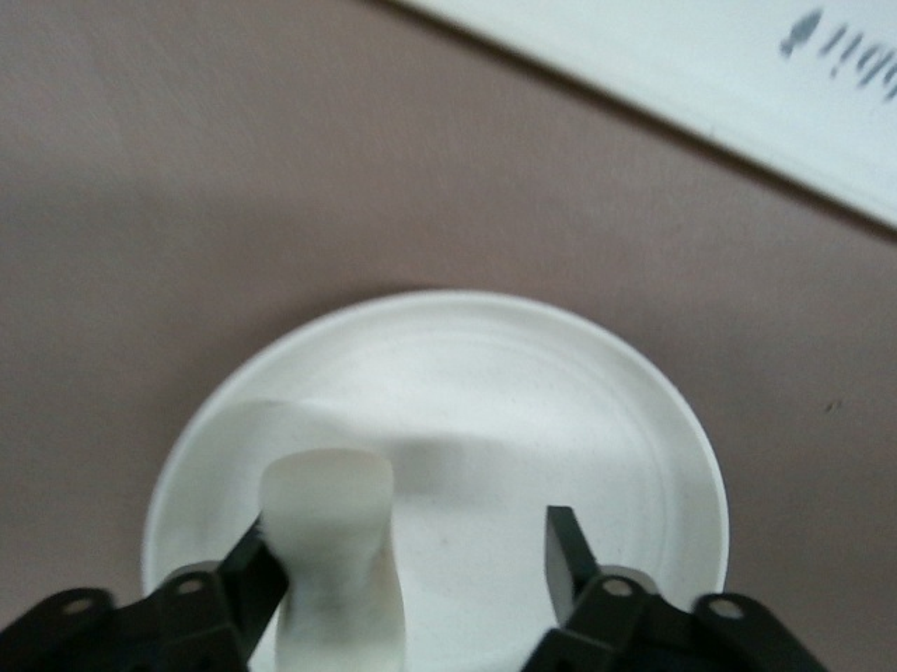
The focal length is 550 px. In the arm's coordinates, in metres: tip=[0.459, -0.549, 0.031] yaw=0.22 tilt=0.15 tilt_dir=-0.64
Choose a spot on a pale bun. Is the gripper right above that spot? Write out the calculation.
Pale bun: at (331, 562)
Spot straight below the gripper: (415, 495)
Gap right in the image ≈ -0.022 m
Gap up in the image ≈ 0.014 m, after correcting for the viewing angle (in raw pixels, the point is below the landing spot)
Image right, in the arm's axes = (cos(yaw), sin(yaw)) = (cos(0.22), sin(0.22)) = (0.976, 0.218)
Image up, in the arm's axes = (-sin(yaw), cos(yaw)) = (-0.218, 0.976)
Move = gap right × image right + gap up × image up = -0.022 × (0.976, 0.218) + 0.014 × (-0.218, 0.976) = (-0.025, 0.009) m
Target = tip + move = (0.459, -0.549) + (-0.025, 0.009) = (0.434, -0.540) m
Length of the move = √((-0.025)² + 0.009²) = 0.027 m
Lined up (within 0.02 m)? 0.027 ≥ 0.02, so no
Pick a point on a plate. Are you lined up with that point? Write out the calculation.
Plate: at (559, 406)
Spot straight below the gripper: (415, 495)
Gap right in the image ≈ 0.052 m
Gap up in the image ≈ 0.032 m
Image right, in the arm's axes = (cos(yaw), sin(yaw)) = (cos(0.22), sin(0.22)) = (0.976, 0.218)
Image up, in the arm's axes = (-sin(yaw), cos(yaw)) = (-0.218, 0.976)
Move = gap right × image right + gap up × image up = 0.052 × (0.976, 0.218) + 0.032 × (-0.218, 0.976) = (0.044, 0.043) m
Target = tip + move = (0.459, -0.549) + (0.044, 0.043) = (0.503, -0.506) m
Length of the move = √(0.044² + 0.043²) = 0.062 m
Lined up (within 0.02 m)? 0.062 ≥ 0.02, so no
